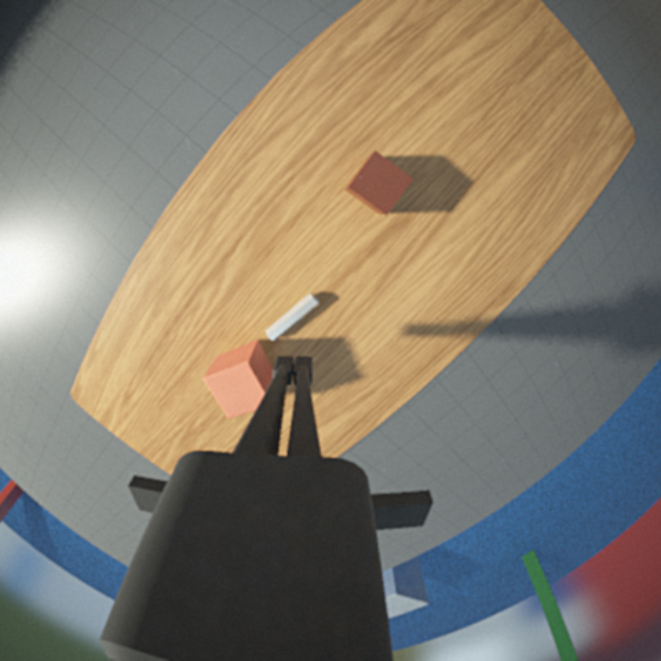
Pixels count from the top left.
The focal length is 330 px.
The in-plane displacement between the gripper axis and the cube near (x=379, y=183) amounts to 4.4 cm to the right and 9.5 cm up.
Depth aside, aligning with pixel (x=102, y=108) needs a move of 13.6 cm to the left and 16.7 cm up.
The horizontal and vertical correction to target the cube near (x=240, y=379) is 3.3 cm to the left and 1.6 cm down.
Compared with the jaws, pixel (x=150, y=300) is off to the left.
